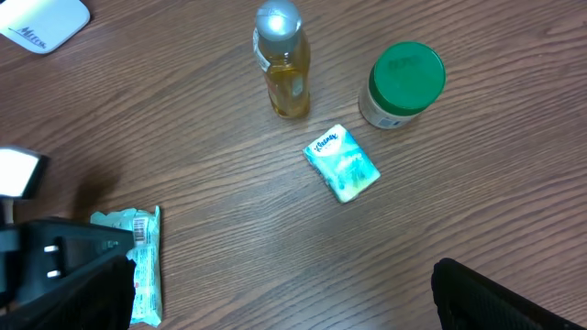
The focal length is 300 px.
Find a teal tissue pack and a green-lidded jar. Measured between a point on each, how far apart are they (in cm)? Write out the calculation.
Teal tissue pack: at (337, 157), depth ≈ 32.1 cm
Green-lidded jar: at (404, 86), depth ≈ 26.9 cm
Difference across the image ≈ 8.3 cm
Depth difference = 32.1 - 26.9 = 5.2 cm
Straight-line distance = √(difference across the image² + depth difference²) = √(8.3² + 5.2²) = 9.8 cm
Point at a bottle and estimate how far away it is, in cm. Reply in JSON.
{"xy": [280, 40], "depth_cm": 20.4}
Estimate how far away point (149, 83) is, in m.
0.371
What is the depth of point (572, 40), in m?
0.351
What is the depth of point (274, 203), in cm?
34.7
